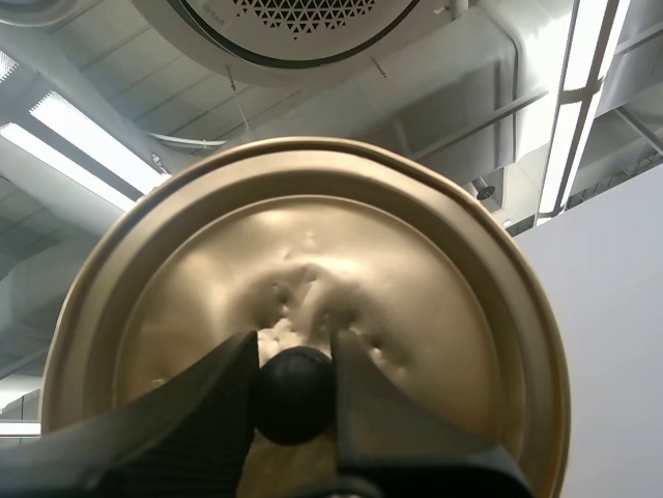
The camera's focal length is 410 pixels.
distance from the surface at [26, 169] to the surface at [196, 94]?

0.6 meters

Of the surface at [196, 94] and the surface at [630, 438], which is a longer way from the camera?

the surface at [196, 94]

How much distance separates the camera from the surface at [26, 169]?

1.3 meters

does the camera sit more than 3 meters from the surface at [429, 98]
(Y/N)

N

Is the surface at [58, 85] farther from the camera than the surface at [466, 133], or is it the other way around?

the surface at [466, 133]

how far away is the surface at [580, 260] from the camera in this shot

0.7 meters

